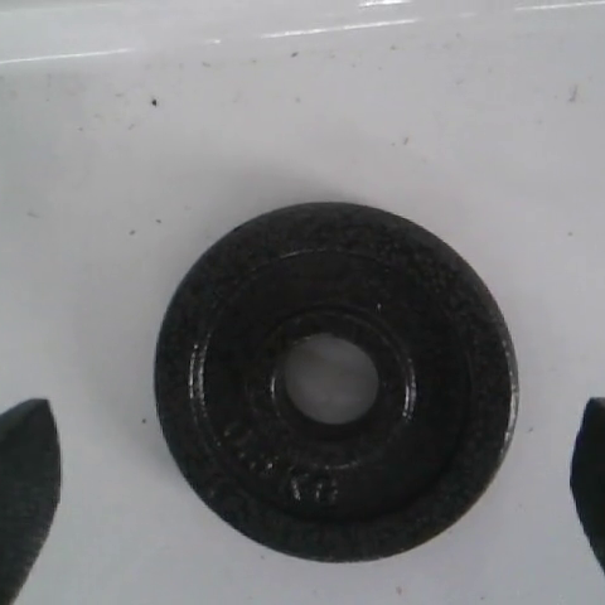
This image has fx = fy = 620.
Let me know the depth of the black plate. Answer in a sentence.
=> The distance from the camera to the black plate comes out to 170mm.
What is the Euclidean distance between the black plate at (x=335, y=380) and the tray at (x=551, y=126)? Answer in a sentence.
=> The Euclidean distance from the black plate to the tray measures 86mm.
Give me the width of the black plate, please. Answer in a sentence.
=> The width of the black plate is 92mm.
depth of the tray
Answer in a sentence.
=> Seen from the camera, the tray lies at a depth of 158mm.
